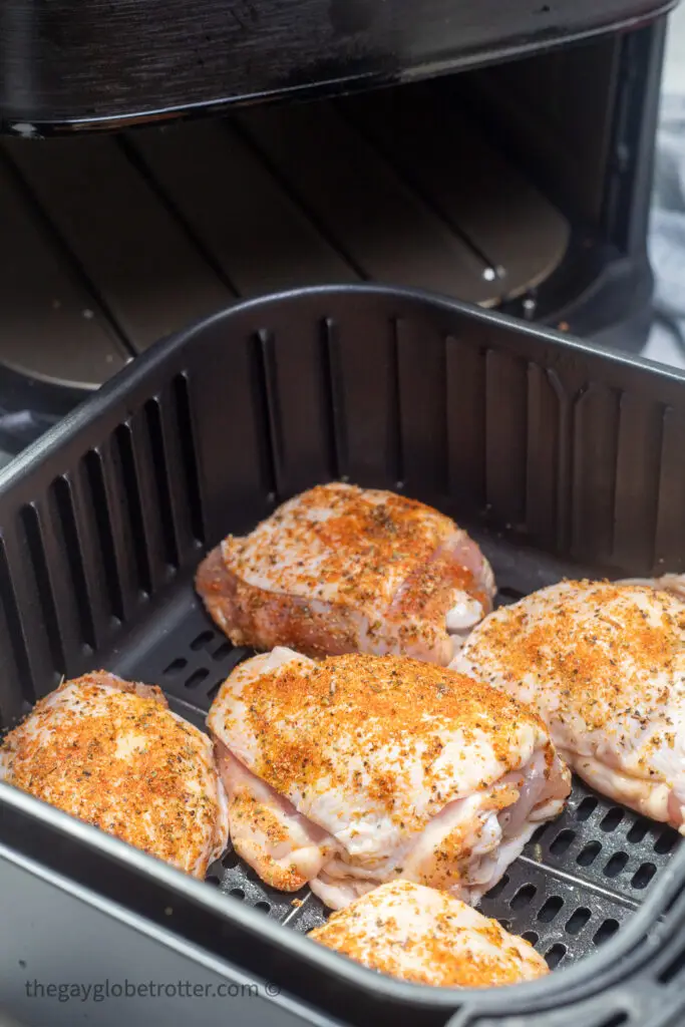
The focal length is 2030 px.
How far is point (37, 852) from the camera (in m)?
0.56
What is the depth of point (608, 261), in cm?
82.7
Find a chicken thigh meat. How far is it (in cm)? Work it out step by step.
Location: (377, 774)
Edges: (217, 750), (562, 799)
Span in pixels = √((562 − 217)² + (799 − 750)²) = 348 px
True span ≈ 11.1 cm
Distance from the camera = focal length × true span ÷ span in pixels = 2030 × 11.1 ÷ 348 = 64.8 cm
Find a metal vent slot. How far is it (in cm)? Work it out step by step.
Location: (44, 587)
Edges: (28, 506), (60, 675)
Span in pixels = √((60 − 28)² + (675 − 506)²) = 172 px
True span ≈ 5.9 cm
Distance from the camera = focal length × true span ÷ span in pixels = 2030 × 5.9 ÷ 172 = 69.6 cm
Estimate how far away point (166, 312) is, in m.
0.81
